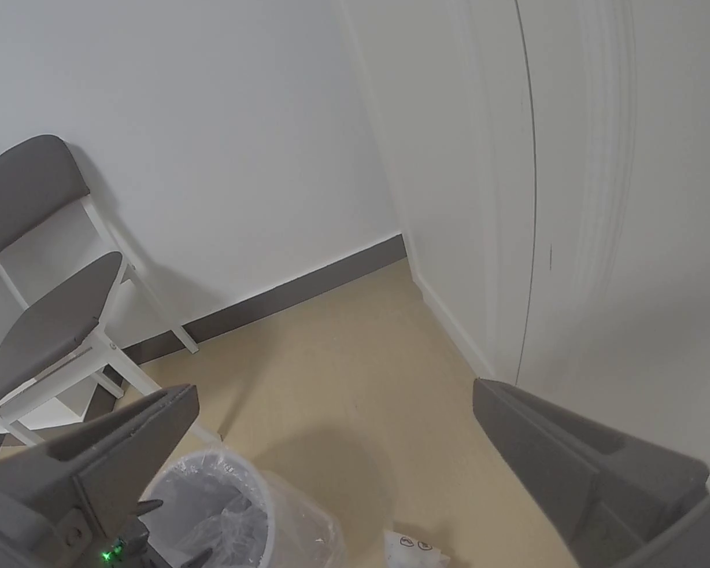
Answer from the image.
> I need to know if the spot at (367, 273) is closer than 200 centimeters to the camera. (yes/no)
yes
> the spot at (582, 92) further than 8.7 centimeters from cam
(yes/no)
yes
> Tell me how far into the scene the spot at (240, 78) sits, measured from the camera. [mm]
558 millimeters
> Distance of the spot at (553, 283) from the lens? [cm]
23.8 centimeters
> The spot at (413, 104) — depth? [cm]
32.4 centimeters
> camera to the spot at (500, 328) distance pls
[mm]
383 millimeters
